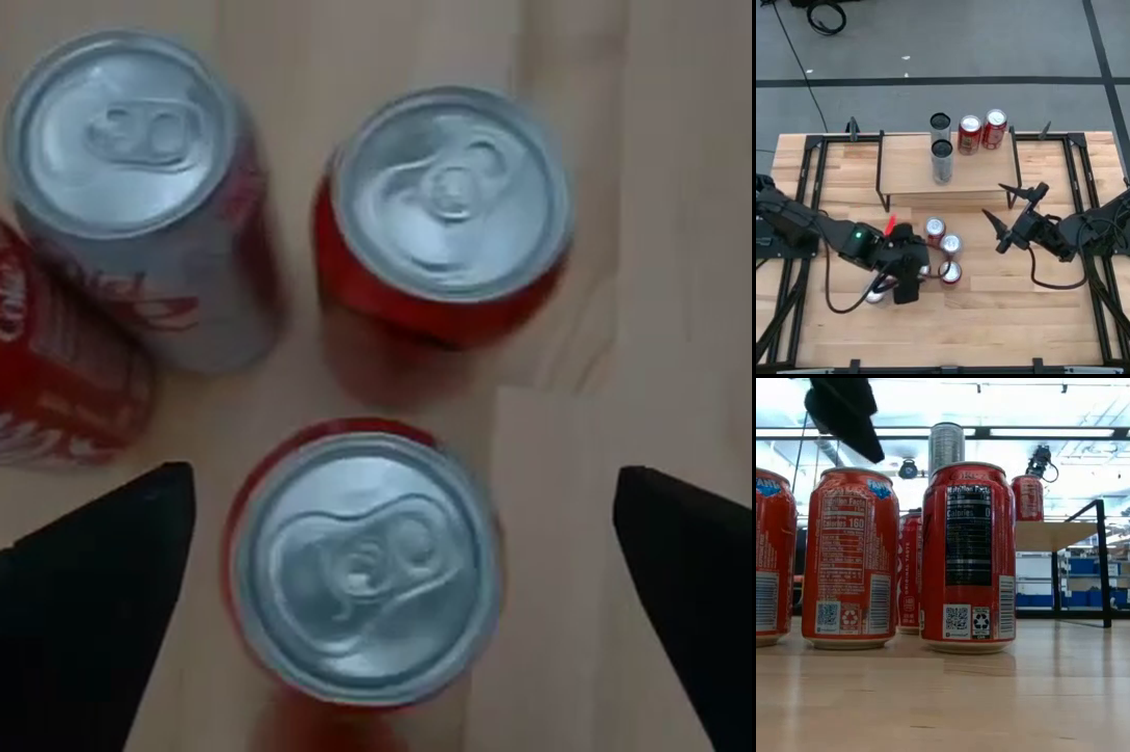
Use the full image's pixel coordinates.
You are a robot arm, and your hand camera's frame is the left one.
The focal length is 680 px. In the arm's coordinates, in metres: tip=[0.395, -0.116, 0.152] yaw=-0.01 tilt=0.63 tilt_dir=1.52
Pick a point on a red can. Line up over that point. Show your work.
Red can: at (364, 562)
Going straight down, the gripper lands at: (390, 520)
Error right in the image ≈ -0.006 m
Error up in the image ≈ -0.009 m
Image right, in the arm's axes = (cos(yaw), sin(yaw)) = (cos(-0.01), sin(-0.01)) = (1.000, -0.010)
Image up, in the arm's axes = (-sin(yaw), cos(yaw)) = (0.010, 1.000)
Move = error right · image right + error up · image up = -0.006 · (1.000, -0.010) + (-0.009) · (0.010, 1.000) = (-0.006, -0.009) m
Goal = tip + move = (0.395, -0.116) + (-0.006, -0.009) = (0.389, -0.125) m
Distance to move = √((-0.006)² + (-0.009)²) = 0.011 m
Already lined up (within 0.02 m)? 0.011 < 0.02, so yes
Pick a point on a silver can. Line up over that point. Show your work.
Silver can: at (140, 190)
Going straight down, the gripper lands at: (390, 520)
Error right in the image ≈ -0.059 m
Error up in the image ≈ 0.076 m
Image right, in the arm's axes = (cos(yaw), sin(yaw)) = (cos(-0.01), sin(-0.01)) = (1.000, -0.010)
Image up, in the arm's axes = (-sin(yaw), cos(yaw)) = (0.010, 1.000)
Move = error right · image right + error up · image up = -0.059 · (1.000, -0.010) + 0.076 · (0.010, 1.000) = (-0.058, 0.077) m
Goal = tip + move = (0.395, -0.116) + (-0.058, 0.077) = (0.337, -0.039) m
Distance to move = √((-0.058)² + 0.077²) = 0.096 m
Already lined up (within 0.02 m)? 0.096 ≥ 0.02, so no
